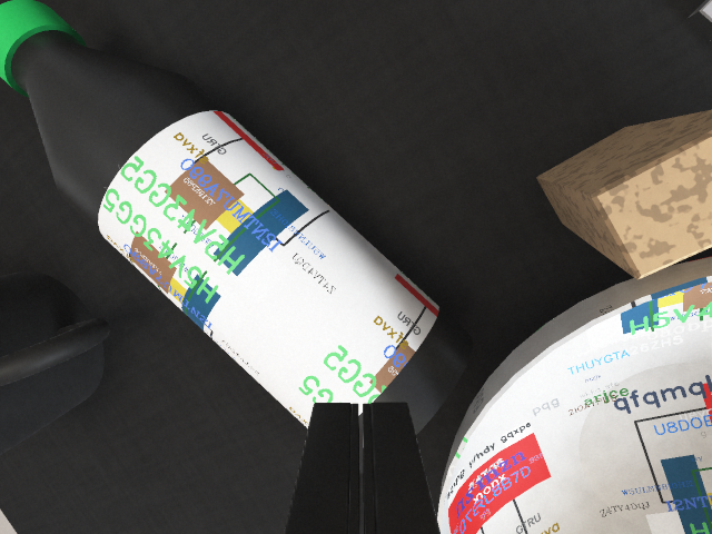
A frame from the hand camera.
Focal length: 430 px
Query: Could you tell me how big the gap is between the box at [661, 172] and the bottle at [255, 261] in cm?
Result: 5
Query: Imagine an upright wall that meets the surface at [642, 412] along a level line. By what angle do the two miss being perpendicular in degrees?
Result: 0
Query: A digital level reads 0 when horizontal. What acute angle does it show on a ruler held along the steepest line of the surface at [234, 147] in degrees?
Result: 69
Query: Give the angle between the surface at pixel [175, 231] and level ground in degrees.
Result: 6
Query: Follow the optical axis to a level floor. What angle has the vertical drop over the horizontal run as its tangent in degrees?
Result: 70
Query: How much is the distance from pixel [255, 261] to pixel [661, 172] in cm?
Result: 10
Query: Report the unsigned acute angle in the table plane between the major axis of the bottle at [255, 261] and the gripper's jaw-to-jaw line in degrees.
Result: 41
